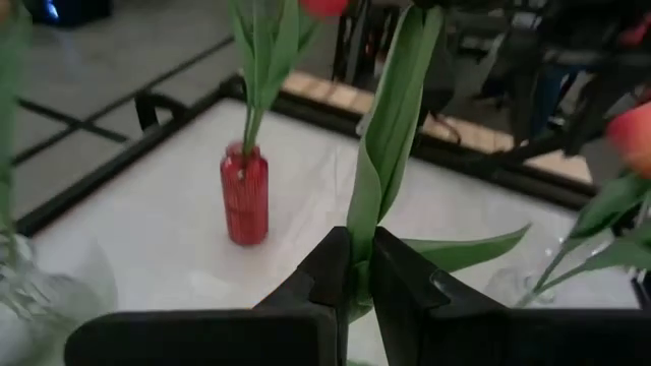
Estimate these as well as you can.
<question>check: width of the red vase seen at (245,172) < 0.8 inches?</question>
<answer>No.</answer>
